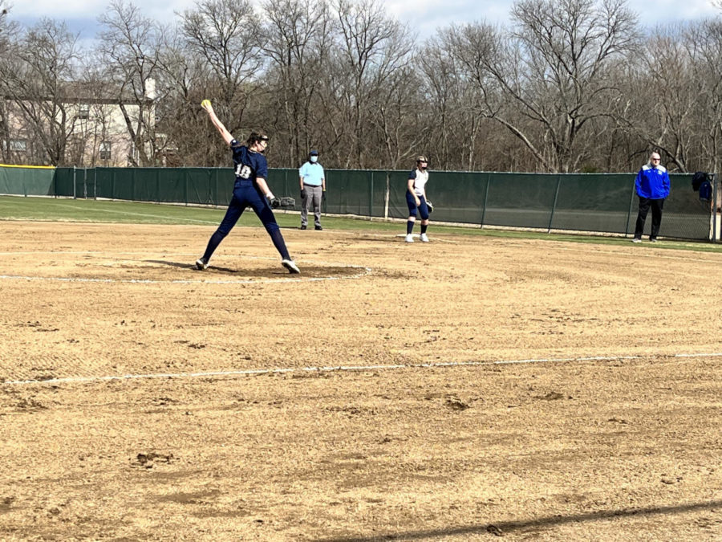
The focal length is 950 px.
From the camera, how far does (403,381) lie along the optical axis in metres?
6.64

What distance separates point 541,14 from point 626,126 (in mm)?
8963

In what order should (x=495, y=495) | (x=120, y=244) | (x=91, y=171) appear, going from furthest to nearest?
(x=91, y=171)
(x=120, y=244)
(x=495, y=495)

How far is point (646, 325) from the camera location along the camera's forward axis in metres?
9.32

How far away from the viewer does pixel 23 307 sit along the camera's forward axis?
918 centimetres

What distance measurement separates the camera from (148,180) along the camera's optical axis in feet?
157

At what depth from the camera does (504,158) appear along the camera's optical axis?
231 ft

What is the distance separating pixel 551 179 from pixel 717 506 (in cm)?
2504

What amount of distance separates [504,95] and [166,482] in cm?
6153

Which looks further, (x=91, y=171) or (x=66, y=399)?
(x=91, y=171)

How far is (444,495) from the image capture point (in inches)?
169

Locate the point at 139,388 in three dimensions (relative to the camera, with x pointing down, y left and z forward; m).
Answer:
(0.76, 1.44, 6.18)

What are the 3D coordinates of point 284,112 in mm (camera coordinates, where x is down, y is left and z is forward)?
(-11530, 5589, 69188)

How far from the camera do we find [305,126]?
67.9 meters

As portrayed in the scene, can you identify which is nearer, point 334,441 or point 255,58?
point 334,441

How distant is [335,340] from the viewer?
8.09m

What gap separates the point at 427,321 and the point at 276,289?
2488 millimetres

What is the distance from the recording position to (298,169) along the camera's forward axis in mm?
34938

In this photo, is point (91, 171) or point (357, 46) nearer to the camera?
point (91, 171)

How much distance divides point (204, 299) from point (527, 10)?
53614 millimetres

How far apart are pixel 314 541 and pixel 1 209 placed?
31.6m

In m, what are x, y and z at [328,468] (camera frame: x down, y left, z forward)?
(0.97, 0.16, 4.64)

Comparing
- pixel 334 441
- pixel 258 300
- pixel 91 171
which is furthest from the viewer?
pixel 91 171
